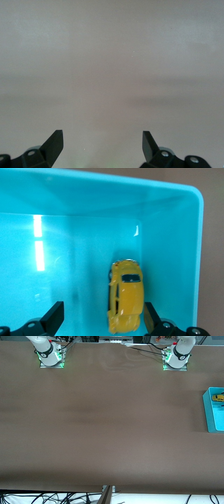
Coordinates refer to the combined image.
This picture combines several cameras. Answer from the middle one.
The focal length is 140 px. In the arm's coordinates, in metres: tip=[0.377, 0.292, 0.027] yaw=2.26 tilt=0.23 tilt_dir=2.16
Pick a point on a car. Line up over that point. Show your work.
Car: at (126, 302)
Spot straight below the gripper: (100, 292)
Offset right in the image ≈ 0.029 m
Offset up in the image ≈ -0.002 m
Image right, in the arm's axes = (cos(yaw), sin(yaw)) = (cos(2.26), sin(2.26)) = (-0.636, 0.772)
Image up, in the arm's axes = (-sin(yaw), cos(yaw)) = (-0.772, -0.636)
Move = offset right · image right + offset up · image up = 0.029 · (-0.636, 0.772) + (-0.002) · (-0.772, -0.636) = (-0.017, 0.024) m
Target = tip + move = (0.377, 0.292) + (-0.017, 0.024) = (0.360, 0.316) m
Distance to move = √((-0.017)² + 0.024²) = 0.029 m
Lined up to begin with (within 0.02 m)? 0.029 ≥ 0.02, so no
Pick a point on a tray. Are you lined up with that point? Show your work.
Tray: at (168, 237)
Spot straight below the gripper: (100, 292)
Offset right in the image ≈ 0.069 m
Offset up in the image ≈ 0.079 m
Image right, in the arm's axes = (cos(yaw), sin(yaw)) = (cos(2.26), sin(2.26)) = (-0.636, 0.772)
Image up, in the arm's axes = (-sin(yaw), cos(yaw)) = (-0.772, -0.636)
Move = offset right · image right + offset up · image up = 0.069 · (-0.636, 0.772) + 0.079 · (-0.772, -0.636) = (-0.105, 0.003) m
Target = tip + move = (0.377, 0.292) + (-0.105, 0.003) = (0.272, 0.295) m
Distance to move = √((-0.105)² + 0.003²) = 0.105 m
Lined up (within 0.02 m)? 0.105 ≥ 0.02, so no
